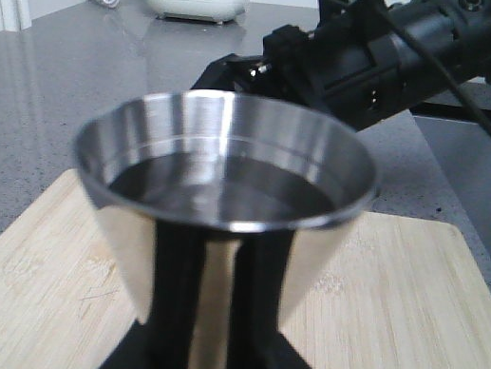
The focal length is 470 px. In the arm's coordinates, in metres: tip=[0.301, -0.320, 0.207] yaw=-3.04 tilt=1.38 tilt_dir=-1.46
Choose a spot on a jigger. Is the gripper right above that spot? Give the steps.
Jigger: pixel (226, 195)
Spot straight below the gripper: (203, 338)
Gap right in the picture ≈ 0.004 m
Gap up in the picture ≈ 0.000 m
Picture right, in the arm's axes = (cos(yaw), sin(yaw)) = (cos(-3.04), sin(-3.04)) = (-0.995, -0.101)
Picture up, in the arm's axes = (-sin(yaw), cos(yaw)) = (0.101, -0.995)
Move = gap right * picture right + gap up * picture up = 0.004 * (-0.995, -0.101) + 0.000 * (0.101, -0.995) = (-0.004, 0.000) m
Target = tip + move = (0.301, -0.320) + (-0.004, 0.000) = (0.297, -0.320) m
Length of the move = sqrt((-0.004)^2 + 0.000^2) = 0.004 m
Lined up (within 0.02 m)? 0.004 < 0.02, so yes
